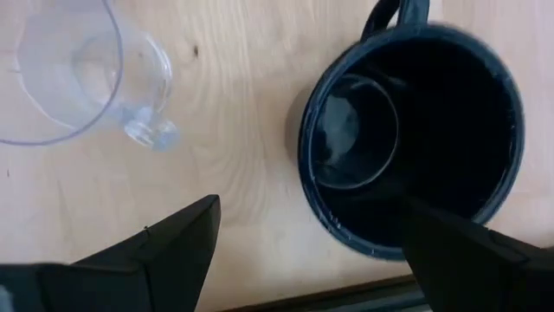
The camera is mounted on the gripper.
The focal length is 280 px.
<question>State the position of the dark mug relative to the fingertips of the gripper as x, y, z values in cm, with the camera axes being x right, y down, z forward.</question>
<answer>8.0, -3.9, 8.5</answer>
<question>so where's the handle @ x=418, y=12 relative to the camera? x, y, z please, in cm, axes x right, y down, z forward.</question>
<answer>5.9, -6.1, 11.6</answer>
